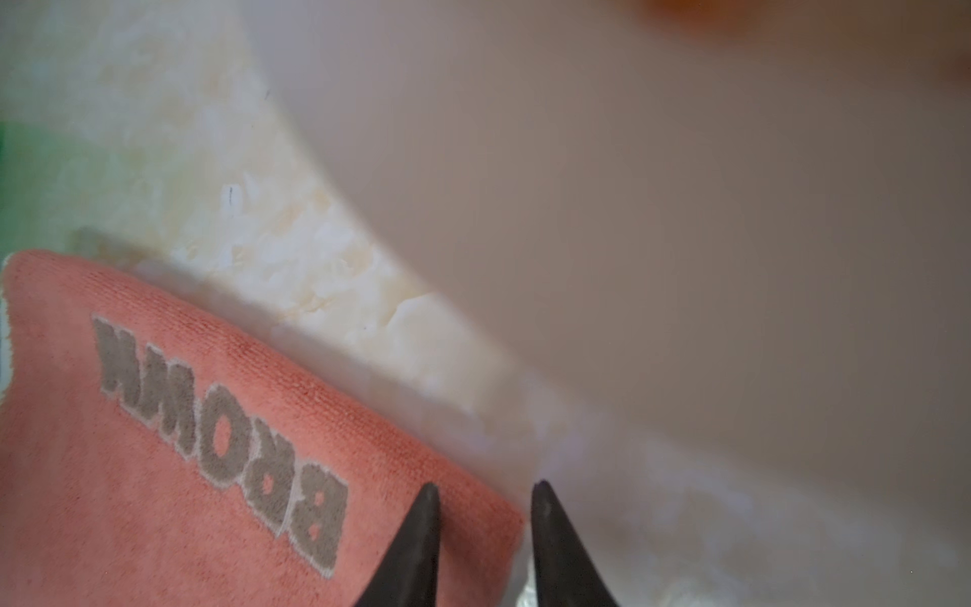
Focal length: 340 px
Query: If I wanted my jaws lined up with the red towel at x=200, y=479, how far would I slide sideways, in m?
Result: 0.116 m to the left, approximately.
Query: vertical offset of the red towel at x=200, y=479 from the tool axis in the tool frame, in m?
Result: You'd move 0.037 m down.
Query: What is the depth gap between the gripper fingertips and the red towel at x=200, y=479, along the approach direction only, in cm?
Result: The red towel at x=200, y=479: 3.5 cm.
